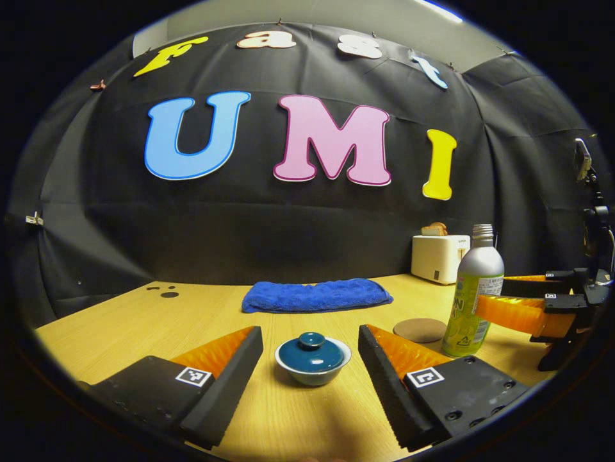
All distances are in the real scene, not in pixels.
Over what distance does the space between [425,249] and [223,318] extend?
606mm

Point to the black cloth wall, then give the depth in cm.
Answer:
(286,224), 55.5 cm

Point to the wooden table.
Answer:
(113, 321)

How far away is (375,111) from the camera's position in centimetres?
54.6

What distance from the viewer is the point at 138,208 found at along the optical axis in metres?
0.458

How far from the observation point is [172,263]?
51.7 cm

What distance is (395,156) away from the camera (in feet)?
1.890

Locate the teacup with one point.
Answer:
(312, 359)

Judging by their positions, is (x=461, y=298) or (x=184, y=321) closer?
(x=461, y=298)

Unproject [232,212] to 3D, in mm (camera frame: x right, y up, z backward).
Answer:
(-201, 59, -526)

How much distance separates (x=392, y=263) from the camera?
2.069 ft

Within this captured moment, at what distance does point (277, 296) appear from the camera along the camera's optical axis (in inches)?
16.34

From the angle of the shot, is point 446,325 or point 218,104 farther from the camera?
point 218,104

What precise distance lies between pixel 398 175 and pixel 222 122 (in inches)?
22.26

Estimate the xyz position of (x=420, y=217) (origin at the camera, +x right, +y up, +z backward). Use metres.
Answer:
(0.382, 0.056, -0.618)

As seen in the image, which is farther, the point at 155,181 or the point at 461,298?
the point at 155,181

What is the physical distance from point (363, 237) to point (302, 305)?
316mm

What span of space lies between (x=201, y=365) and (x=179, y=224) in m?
0.534

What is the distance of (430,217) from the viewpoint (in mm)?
622

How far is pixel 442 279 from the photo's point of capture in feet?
1.633
